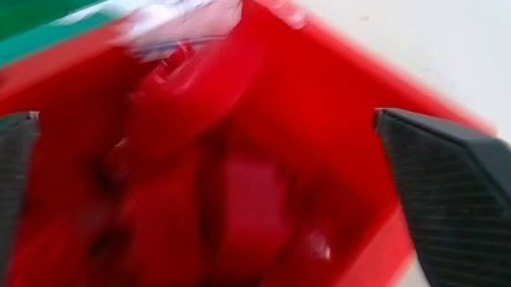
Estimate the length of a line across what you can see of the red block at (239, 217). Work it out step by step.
Actual span: about 2.7 cm
Edge pixels: (210, 219), (286, 215)
Apparent span = sqrt((286 - 210)^2 + (219 - 215)^2) = 76 px
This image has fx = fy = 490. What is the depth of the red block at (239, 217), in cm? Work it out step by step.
Distance = focal length * actual span / apparent span = 490 * 2.7 / 76 = 17.4 cm
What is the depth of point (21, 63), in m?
0.15
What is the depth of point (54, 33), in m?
0.16
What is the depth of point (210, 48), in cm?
19.4
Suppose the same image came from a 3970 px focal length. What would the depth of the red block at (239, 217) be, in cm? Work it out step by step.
Distance = focal length * actual span / apparent span = 3970 * 2.7 / 76 = 141.0 cm
